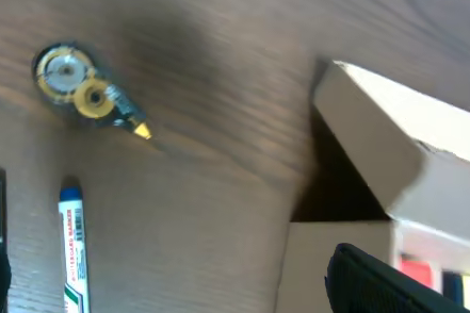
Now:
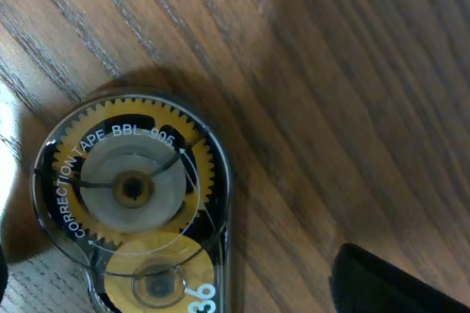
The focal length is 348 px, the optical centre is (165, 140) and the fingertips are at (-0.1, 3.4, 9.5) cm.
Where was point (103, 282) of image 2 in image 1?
[74, 103]
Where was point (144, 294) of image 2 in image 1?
[90, 102]
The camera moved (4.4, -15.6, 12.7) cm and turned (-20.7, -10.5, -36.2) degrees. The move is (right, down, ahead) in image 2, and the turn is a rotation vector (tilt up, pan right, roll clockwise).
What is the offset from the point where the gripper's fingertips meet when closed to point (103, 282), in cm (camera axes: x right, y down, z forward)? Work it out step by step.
In image 1: (74, 103)
Lens distortion: small
With the camera's turn undone = (74, 103) rotated by (20.7, 10.5, 36.2) degrees = (214, -58)
Parallax in y = -58 - 282 = -340 px
Pixels from centre = -58 - 140 = -198 px
Depth = (focal length * move down - pixels from centre * move ahead) / parallax = (348 * (-15.6) - (-198) * 12.7) / (-340) = (-5428.8 - (-2514.6)) / (-340) = -2914.2 / (-340) = 8.6 cm
Right of the camera = (x - centre x) * depth / focal length = (103 - 165) * 8.6 / 348 = -1.5 cm
Down from the camera = (y - centre y) * depth / focal length = (282 - 140) * 8.6 / 348 = 3.5 cm
From the fingertips = (right, down, depth) - fingertips = (-1.5, 3.5, 8.6) - (-0.1, 3.4, 9.5) = (-1.4, 0.1, -0.9) cm
Between the fingers? yes
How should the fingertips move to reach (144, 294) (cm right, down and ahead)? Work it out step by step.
In image 1: (90, 102)
Lens distortion: small
With the camera's turn undone = (90, 102) rotated by (20.7, 10.5, 36.2) degrees = (229, -49)
Parallax in y = -49 - 294 = -343 px
Pixels from centre = -49 - 140 = -189 px
Depth = (focal length * move down - pixels from centre * move ahead) / parallax = (348 * (-15.6) - (-189) * 12.7) / (-343) = (-5428.8 - (-2400.3)) / (-343) = -3028.5 / (-343) = 8.8 cm
Right of the camera = (x - centre x) * depth / focal length = (144 - 165) * 8.8 / 348 = -0.5 cm
Down from the camera = (y - centre y) * depth / focal length = (294 - 140) * 8.8 / 348 = 3.9 cm
From the fingertips = (right, down, depth) - fingertips = (-0.5, 3.9, 8.8) - (-0.1, 3.4, 9.5) = (-0.4, 0.5, -0.7) cm
Between the fingers? yes
